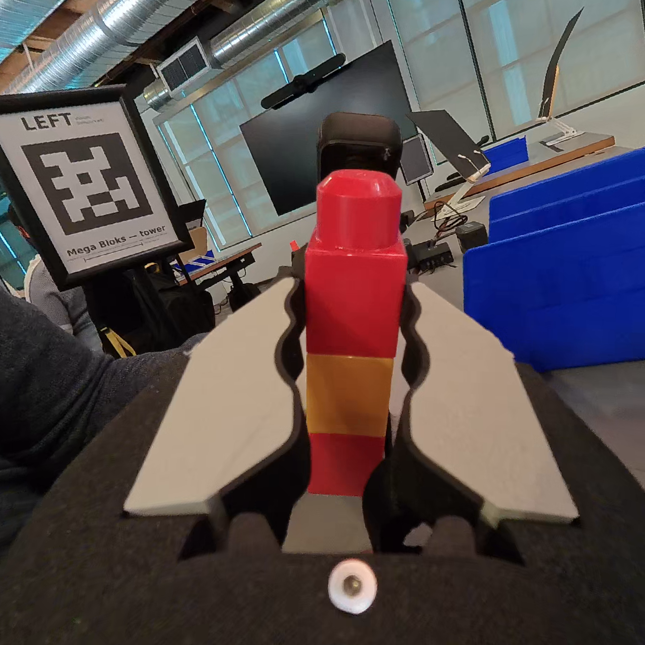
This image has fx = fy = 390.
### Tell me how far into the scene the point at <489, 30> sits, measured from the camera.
That's 3977 mm.

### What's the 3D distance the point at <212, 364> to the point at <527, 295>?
The distance is about 219 mm.

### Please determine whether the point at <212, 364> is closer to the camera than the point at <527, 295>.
yes

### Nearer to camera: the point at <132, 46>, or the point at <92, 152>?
Should be the point at <92, 152>.

